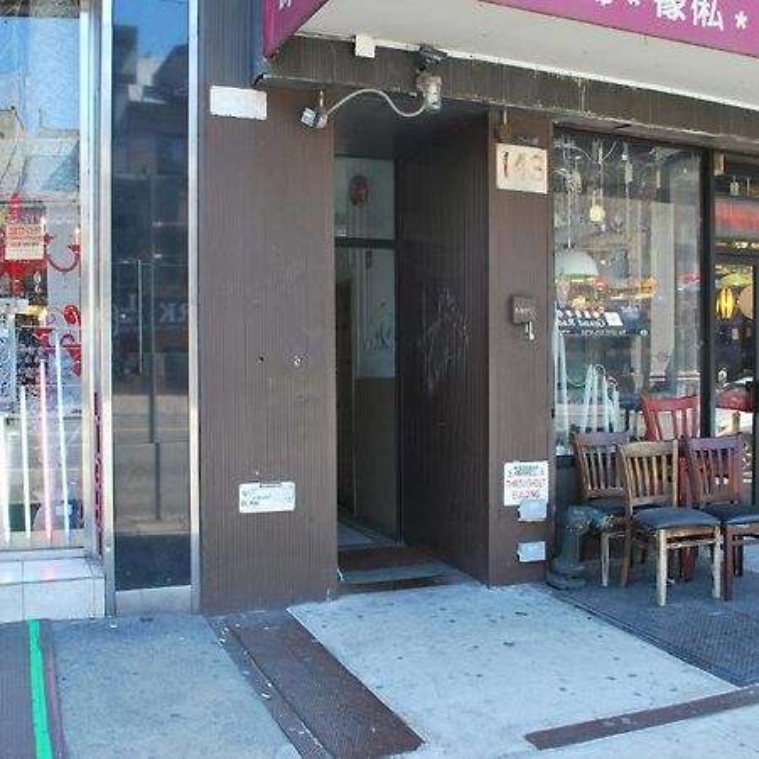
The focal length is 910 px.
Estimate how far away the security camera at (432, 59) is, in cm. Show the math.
Opposite edges: (418, 57), (447, 57)
Physical span ~ 15.9 cm
Span in the image = 447 - 418 = 29 px
Depth = focal length * physical span / span in the image = 910 * 15.9 / 29 = 498.9 cm
